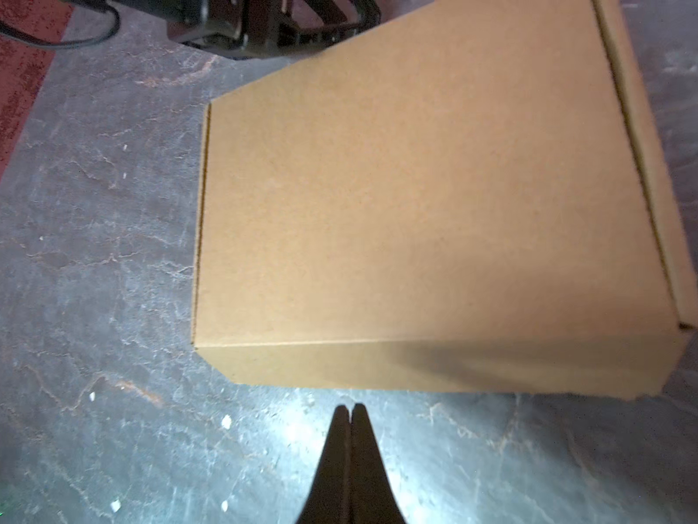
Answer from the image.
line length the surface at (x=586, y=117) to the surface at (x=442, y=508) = 0.161 m.
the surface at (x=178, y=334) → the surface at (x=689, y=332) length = 0.259 m.
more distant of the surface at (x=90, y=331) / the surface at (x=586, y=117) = The surface at (x=90, y=331).
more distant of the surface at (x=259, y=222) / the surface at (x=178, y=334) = The surface at (x=178, y=334).
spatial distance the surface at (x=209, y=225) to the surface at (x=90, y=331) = 0.195 m.
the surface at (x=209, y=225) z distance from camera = 0.161 m.
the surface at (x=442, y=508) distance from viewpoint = 0.139 m.
